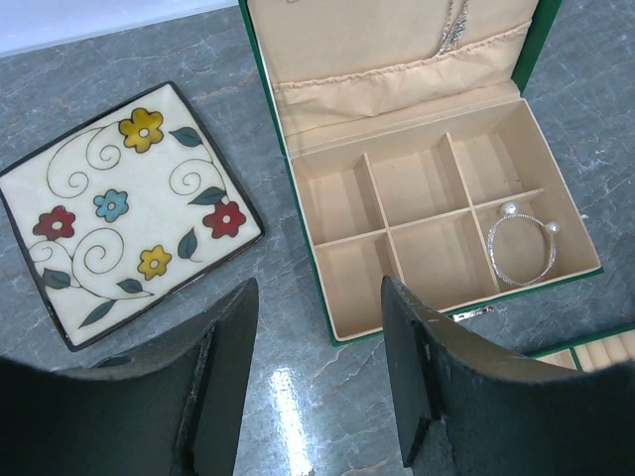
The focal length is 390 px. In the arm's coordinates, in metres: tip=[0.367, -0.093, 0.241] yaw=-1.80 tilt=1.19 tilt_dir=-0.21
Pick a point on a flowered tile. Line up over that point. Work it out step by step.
Flowered tile: at (129, 207)
Where the gripper would land: (331, 327)
Error right in the image ≈ -0.206 m
Error up in the image ≈ 0.125 m
Image right, in the arm's axes = (cos(yaw), sin(yaw)) = (cos(-1.80), sin(-1.80)) = (-0.227, -0.974)
Image up, in the arm's axes = (-sin(yaw), cos(yaw)) = (0.974, -0.227)
Move = error right · image right + error up · image up = -0.206 · (-0.227, -0.974) + 0.125 · (0.974, -0.227) = (0.169, 0.172) m
New position = tip + move = (0.367, -0.093) + (0.169, 0.172) = (0.536, 0.079) m
Length of the move = √(0.169² + 0.172²) = 0.241 m
Already lined up (within 0.02 m)? 0.241 ≥ 0.02, so no
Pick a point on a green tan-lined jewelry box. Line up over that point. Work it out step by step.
Green tan-lined jewelry box: at (409, 141)
Where the gripper would land: (331, 327)
Error right in the image ≈ 0.076 m
Error up in the image ≈ 0.176 m
Image right, in the arm's axes = (cos(yaw), sin(yaw)) = (cos(-1.80), sin(-1.80)) = (-0.227, -0.974)
Image up, in the arm's axes = (-sin(yaw), cos(yaw)) = (0.974, -0.227)
Move = error right · image right + error up · image up = 0.076 · (-0.227, -0.974) + 0.176 · (0.974, -0.227) = (0.154, -0.114) m
New position = tip + move = (0.367, -0.093) + (0.154, -0.114) = (0.521, -0.207) m
Length of the move = √(0.154² + (-0.114)²) = 0.192 m
Already lined up (within 0.02 m)? 0.192 ≥ 0.02, so no
